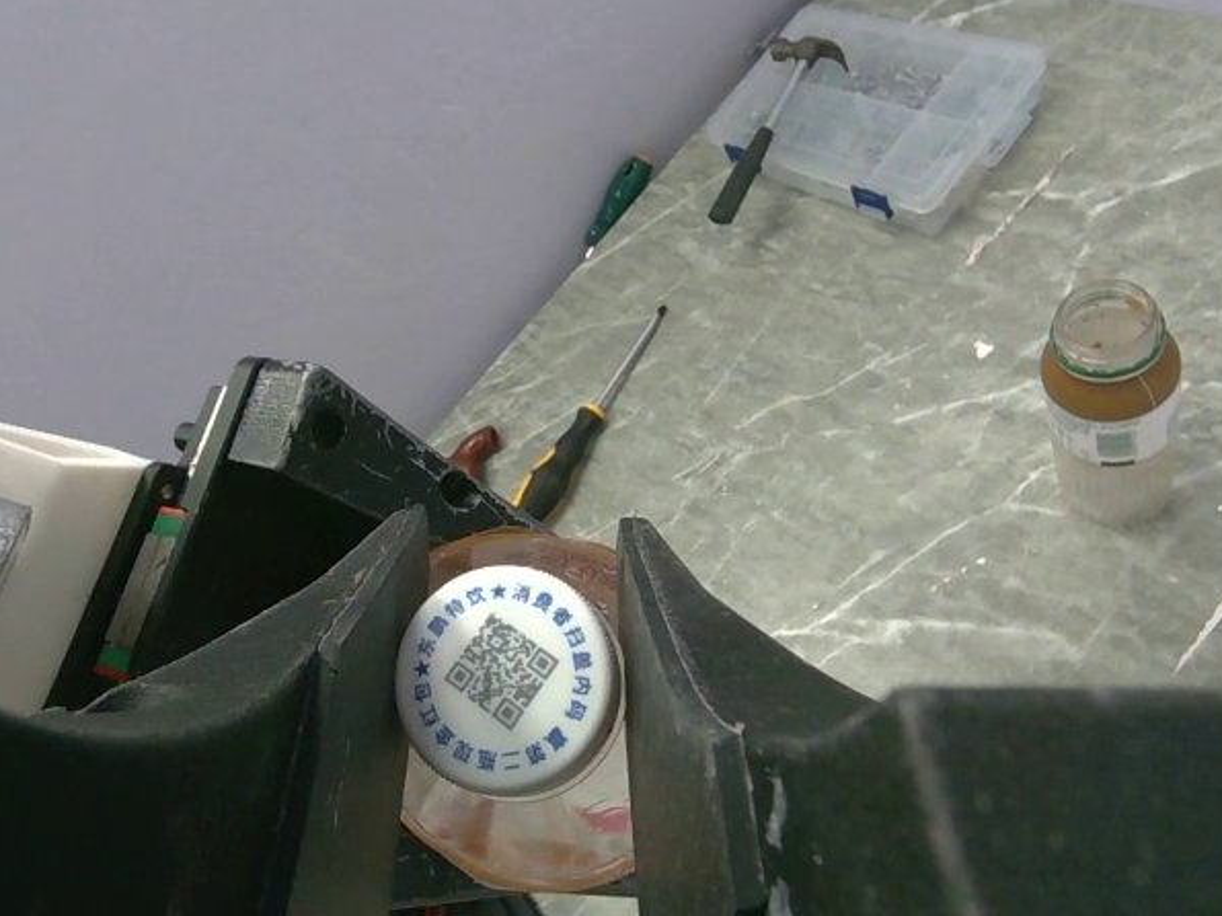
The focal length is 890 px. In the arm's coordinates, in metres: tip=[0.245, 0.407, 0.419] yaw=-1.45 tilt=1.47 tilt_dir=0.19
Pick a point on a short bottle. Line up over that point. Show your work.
Short bottle: pixel (1112, 352)
Where the gripper would land: (573, 566)
Error right in the image ≈ 0.118 m
Error up in the image ≈ 0.153 m
Image right, in the arm's axes = (cos(yaw), sin(yaw)) = (cos(-1.45), sin(-1.45)) = (0.121, -0.993)
Image up, in the arm's axes = (-sin(yaw), cos(yaw)) = (0.993, 0.121)
Move = error right × image right + error up × image up = 0.118 × (0.121, -0.993) + 0.153 × (0.993, 0.121) = (0.166, -0.099) m
Target = tip + move = (0.245, 0.407) + (0.166, -0.099) = (0.411, 0.308) m
Distance to move = √(0.166² + (-0.099)²) = 0.193 m
Lined up already (within 0.02 m)? 0.193 ≥ 0.02, so no
